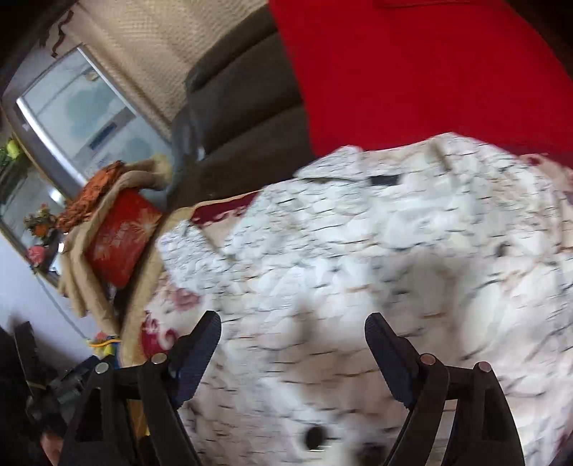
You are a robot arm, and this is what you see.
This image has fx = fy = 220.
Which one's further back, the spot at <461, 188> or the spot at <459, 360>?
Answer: The spot at <461, 188>, it's more distant.
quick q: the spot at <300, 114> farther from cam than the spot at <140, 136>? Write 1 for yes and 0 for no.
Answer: 0
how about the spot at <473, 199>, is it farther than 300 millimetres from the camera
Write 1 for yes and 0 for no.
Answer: 0
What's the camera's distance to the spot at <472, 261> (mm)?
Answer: The spot at <472, 261> sits about 171 millimetres away.
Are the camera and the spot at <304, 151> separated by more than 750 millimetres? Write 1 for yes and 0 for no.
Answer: 0
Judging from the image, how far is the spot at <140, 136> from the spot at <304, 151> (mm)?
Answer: It comes to 863 millimetres.
